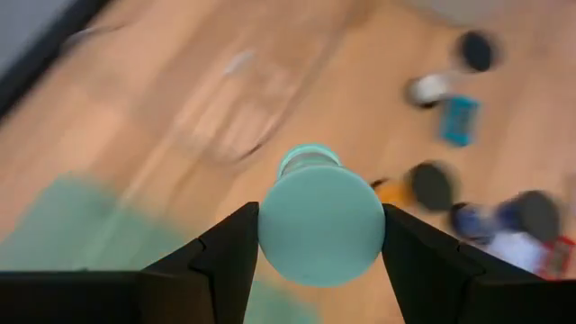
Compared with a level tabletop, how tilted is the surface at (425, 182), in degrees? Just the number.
2

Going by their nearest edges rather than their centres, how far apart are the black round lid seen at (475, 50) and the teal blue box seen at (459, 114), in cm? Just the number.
5.9

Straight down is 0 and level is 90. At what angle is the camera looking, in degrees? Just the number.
17

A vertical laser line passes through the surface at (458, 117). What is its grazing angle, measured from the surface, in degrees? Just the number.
76

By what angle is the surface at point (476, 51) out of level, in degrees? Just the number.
1

